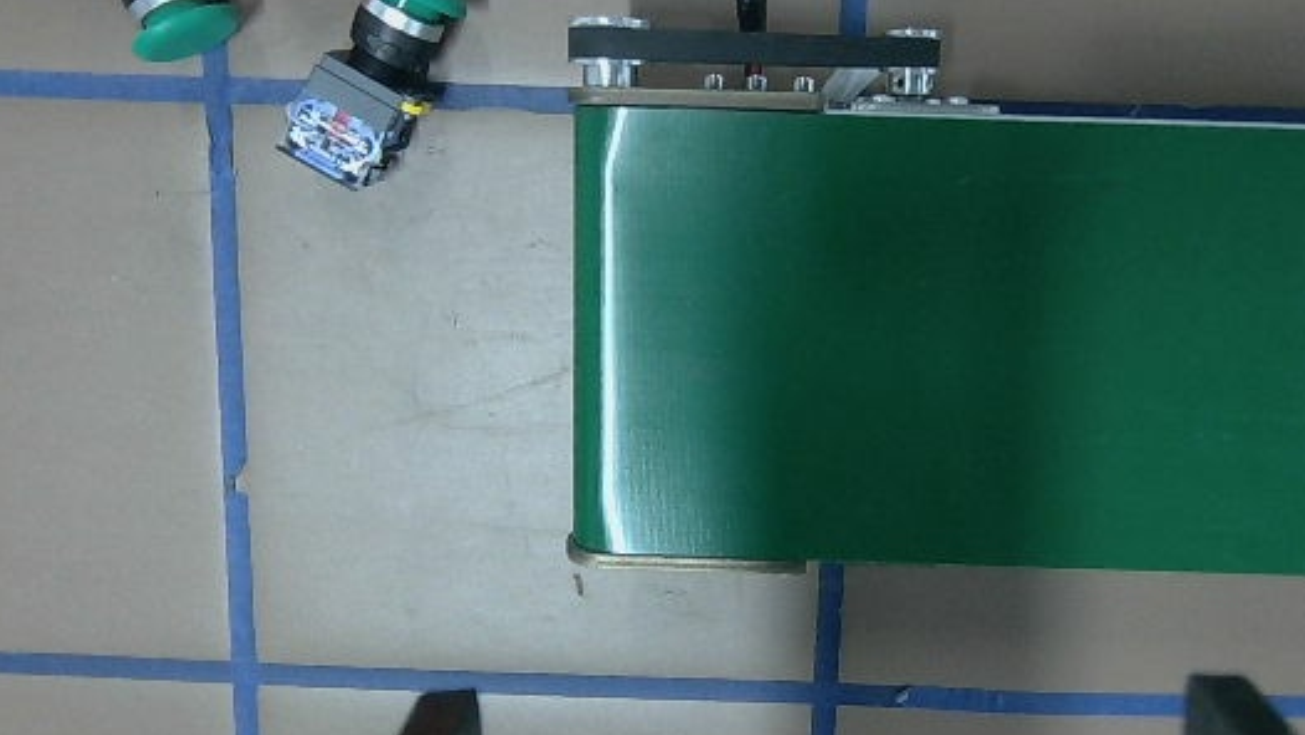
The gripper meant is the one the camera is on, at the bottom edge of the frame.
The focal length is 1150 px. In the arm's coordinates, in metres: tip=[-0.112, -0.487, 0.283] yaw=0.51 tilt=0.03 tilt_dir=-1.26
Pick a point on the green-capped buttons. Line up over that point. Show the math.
Green-capped buttons: pixel (179, 6)
Going straight down, the gripper lands at: (780, 377)
Gap right in the picture: about -0.206 m
Gap up in the picture: about 0.127 m
Picture right, in the arm's axes = (cos(yaw), sin(yaw)) = (cos(0.51), sin(0.51)) = (0.873, 0.488)
Picture up, in the arm's axes = (-sin(yaw), cos(yaw)) = (-0.488, 0.873)
Move = gap right * picture right + gap up * picture up = -0.206 * (0.873, 0.488) + 0.127 * (-0.488, 0.873) = (-0.242, 0.010) m
New position = tip + move = (-0.112, -0.487) + (-0.242, 0.010) = (-0.354, -0.477) m
Distance to move = sqrt((-0.242)^2 + 0.010^2) = 0.242 m
Lined up before the move (within 0.02 m)? 0.242 >= 0.02, so no
